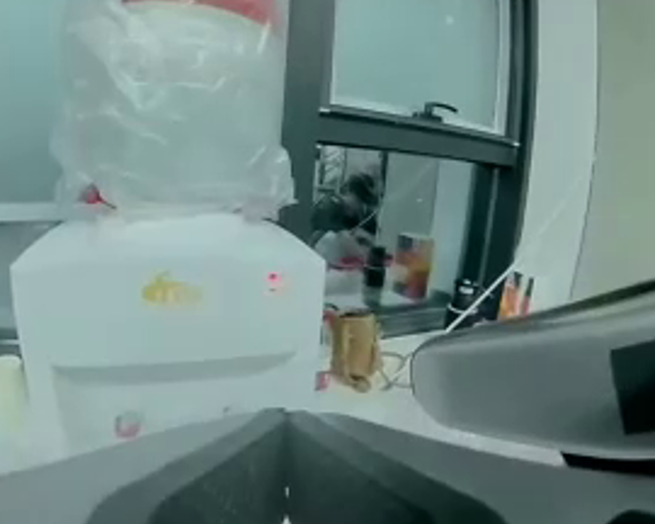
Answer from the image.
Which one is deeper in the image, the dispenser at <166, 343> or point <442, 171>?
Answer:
point <442, 171>
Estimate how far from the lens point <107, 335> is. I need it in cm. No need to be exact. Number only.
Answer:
29
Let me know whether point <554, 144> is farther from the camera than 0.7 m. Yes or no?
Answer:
Yes.
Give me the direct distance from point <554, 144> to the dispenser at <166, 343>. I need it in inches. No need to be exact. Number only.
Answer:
55
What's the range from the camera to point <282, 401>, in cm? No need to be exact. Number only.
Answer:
41
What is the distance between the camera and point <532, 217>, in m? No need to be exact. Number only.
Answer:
1.30
